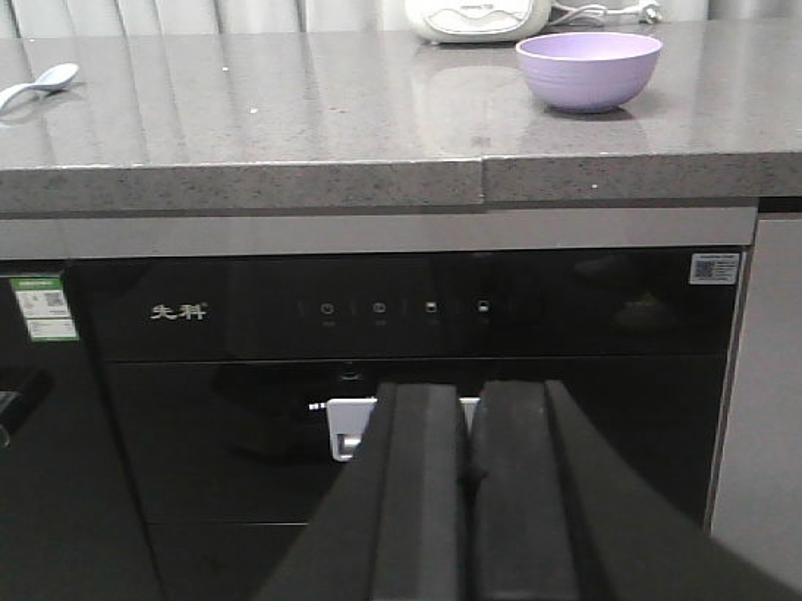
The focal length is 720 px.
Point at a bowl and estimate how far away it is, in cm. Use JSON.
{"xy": [581, 72], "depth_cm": 63.6}
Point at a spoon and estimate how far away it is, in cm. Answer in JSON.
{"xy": [53, 79], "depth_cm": 83.4}
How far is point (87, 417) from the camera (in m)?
0.71
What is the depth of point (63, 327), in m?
0.67
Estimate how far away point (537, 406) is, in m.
0.11
